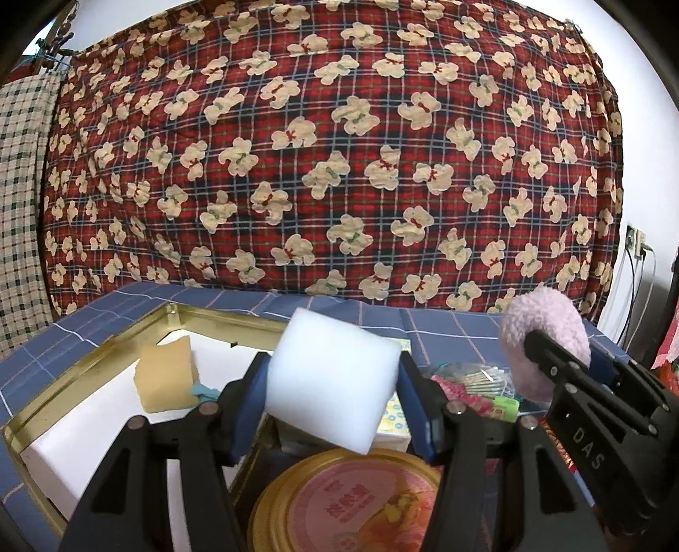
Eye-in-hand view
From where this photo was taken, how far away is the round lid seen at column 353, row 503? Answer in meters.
0.091 m

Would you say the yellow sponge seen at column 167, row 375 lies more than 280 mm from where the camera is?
no

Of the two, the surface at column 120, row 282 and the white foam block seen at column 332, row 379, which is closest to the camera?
the white foam block seen at column 332, row 379

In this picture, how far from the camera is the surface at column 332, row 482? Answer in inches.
4.0 in

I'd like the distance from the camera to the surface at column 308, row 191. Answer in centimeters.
41.4 cm

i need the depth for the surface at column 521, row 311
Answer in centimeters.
13.9 cm

